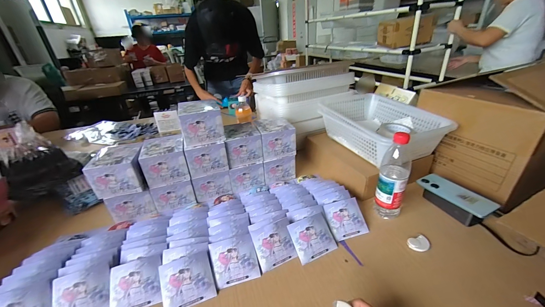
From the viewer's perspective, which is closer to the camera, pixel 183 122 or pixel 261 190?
pixel 183 122

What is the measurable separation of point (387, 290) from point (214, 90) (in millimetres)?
1548

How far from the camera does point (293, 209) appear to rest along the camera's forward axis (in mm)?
565

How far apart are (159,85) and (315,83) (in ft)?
5.907

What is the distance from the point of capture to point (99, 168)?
54.2 cm

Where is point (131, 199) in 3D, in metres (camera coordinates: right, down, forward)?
(-0.362, 0.118, 0.593)

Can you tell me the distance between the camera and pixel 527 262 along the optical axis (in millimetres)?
451

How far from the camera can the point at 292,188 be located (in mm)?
662

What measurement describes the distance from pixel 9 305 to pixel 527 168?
1.067m

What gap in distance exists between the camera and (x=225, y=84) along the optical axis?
64.30 inches

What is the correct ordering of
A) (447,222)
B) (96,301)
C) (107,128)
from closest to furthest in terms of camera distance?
(96,301), (447,222), (107,128)

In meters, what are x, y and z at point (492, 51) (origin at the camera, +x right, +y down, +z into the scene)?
(1.226, -0.569, 1.280)

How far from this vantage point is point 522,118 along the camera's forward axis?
1.627 feet

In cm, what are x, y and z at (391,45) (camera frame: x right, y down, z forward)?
(75.4, -68.7, 146.3)

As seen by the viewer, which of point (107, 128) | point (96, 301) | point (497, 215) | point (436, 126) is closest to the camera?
point (96, 301)

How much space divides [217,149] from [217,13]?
791 millimetres

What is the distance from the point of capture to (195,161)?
2.026 feet

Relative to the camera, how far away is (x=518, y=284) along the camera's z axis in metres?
0.419

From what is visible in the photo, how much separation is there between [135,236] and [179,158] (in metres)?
0.203

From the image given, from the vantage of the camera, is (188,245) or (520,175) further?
(520,175)

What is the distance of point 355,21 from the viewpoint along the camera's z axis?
1717 mm

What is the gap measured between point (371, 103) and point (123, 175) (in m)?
0.820
